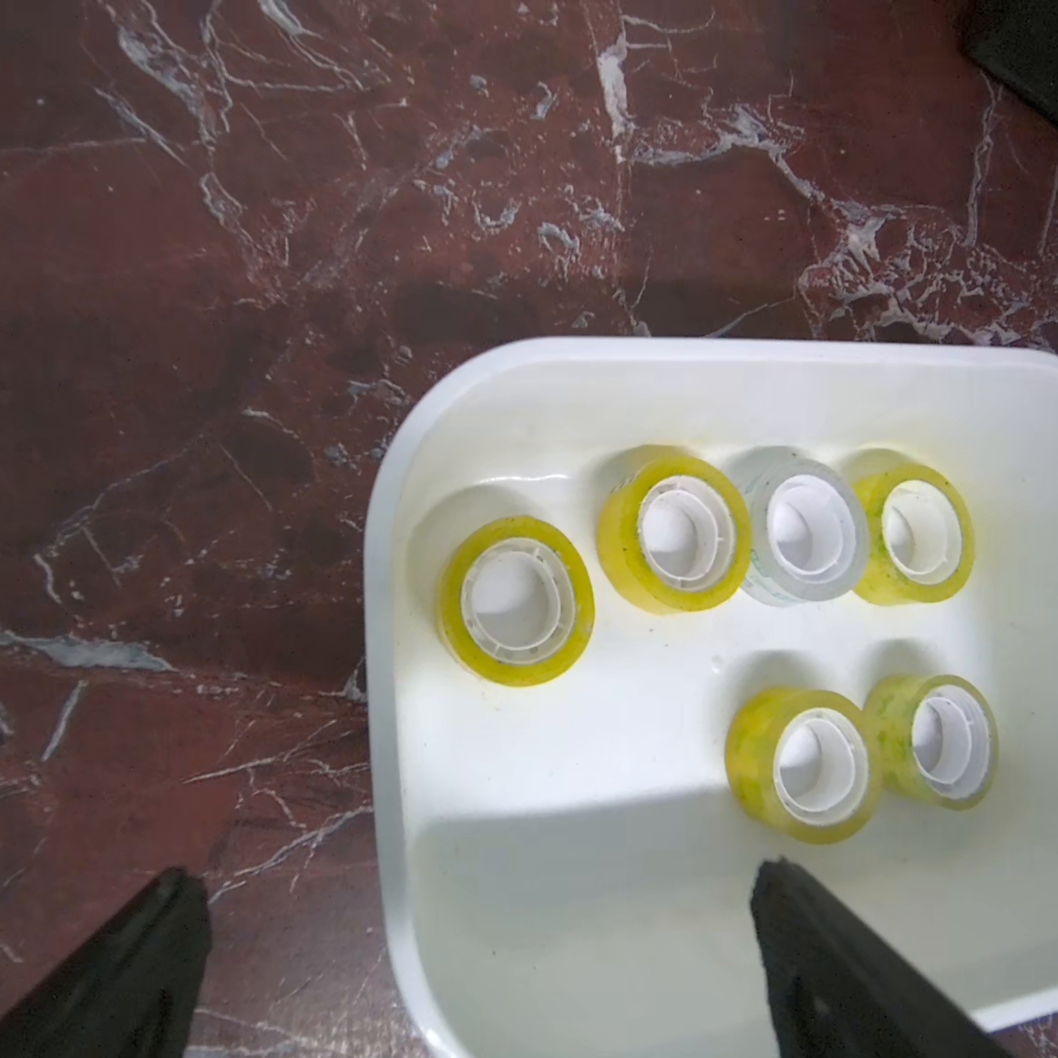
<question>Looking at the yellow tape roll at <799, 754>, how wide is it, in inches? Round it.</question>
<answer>around 2 inches</answer>
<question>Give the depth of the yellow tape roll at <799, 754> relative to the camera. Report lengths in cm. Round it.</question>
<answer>around 21 centimeters</answer>
